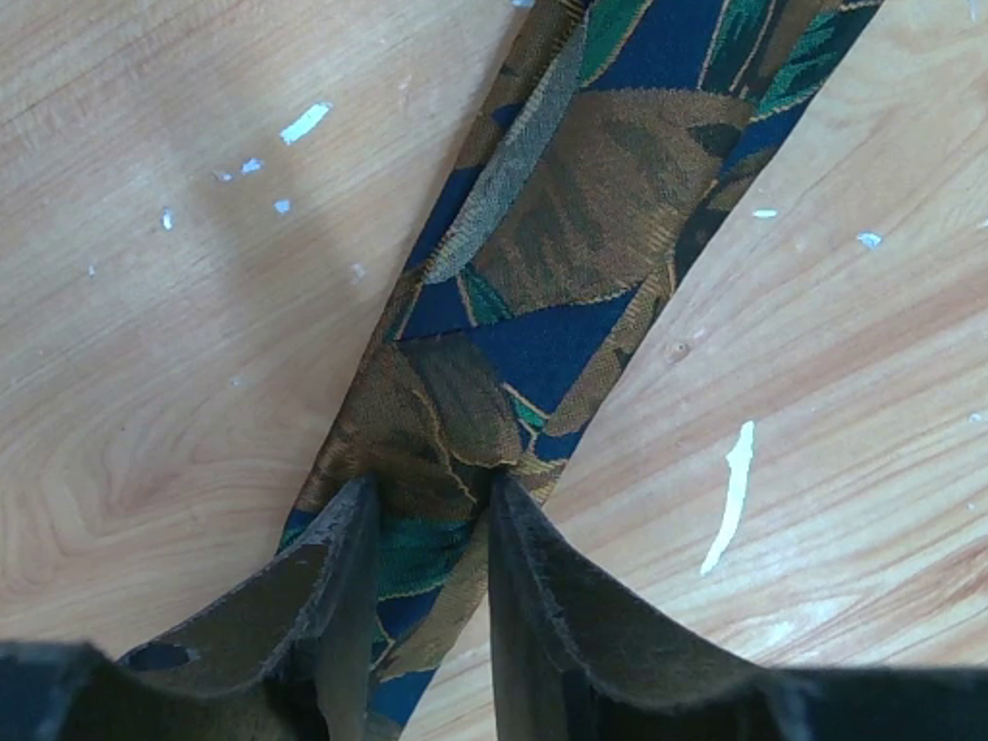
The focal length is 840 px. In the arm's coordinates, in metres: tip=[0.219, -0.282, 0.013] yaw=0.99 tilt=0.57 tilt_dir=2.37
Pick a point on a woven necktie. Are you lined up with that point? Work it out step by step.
Woven necktie: at (695, 22)
Spot straight below the gripper: (433, 495)
Error right in the image ≈ 0.038 m
Error up in the image ≈ 0.079 m
Image right, in the arm's axes = (cos(yaw), sin(yaw)) = (cos(0.99), sin(0.99)) = (0.549, 0.836)
Image up, in the arm's axes = (-sin(yaw), cos(yaw)) = (-0.836, 0.549)
Move = error right × image right + error up × image up = 0.038 × (0.549, 0.836) + 0.079 × (-0.836, 0.549) = (-0.045, 0.075) m
New position = tip + move = (0.219, -0.282) + (-0.045, 0.075) = (0.174, -0.207) m
Length of the move = √((-0.045)² + 0.075²) = 0.087 m
Lined up (within 0.02 m)? 0.087 ≥ 0.02, so no
